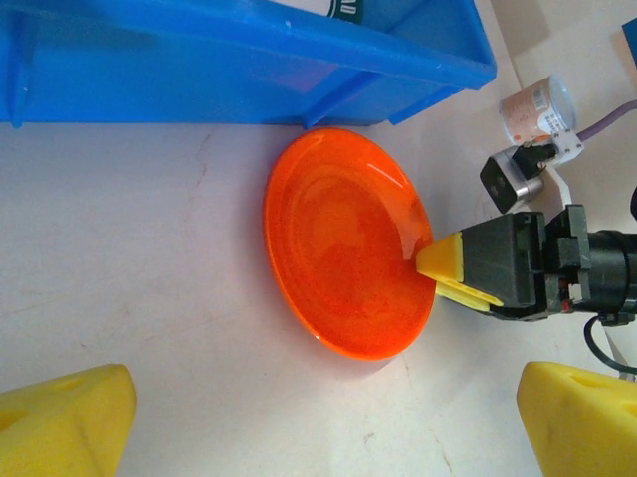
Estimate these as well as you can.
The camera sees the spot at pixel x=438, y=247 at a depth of 10.6 inches.
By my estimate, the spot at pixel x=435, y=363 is 11.6 inches from the camera.
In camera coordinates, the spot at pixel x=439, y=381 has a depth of 11.5 inches.
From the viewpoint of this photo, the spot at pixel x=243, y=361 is 7.8 inches away.
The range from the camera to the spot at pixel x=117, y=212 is 6.9 inches.
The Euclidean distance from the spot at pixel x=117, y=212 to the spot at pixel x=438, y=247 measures 7.8 inches.
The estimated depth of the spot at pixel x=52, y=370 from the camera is 5.8 inches.
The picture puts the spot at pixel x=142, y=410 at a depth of 6.4 inches.
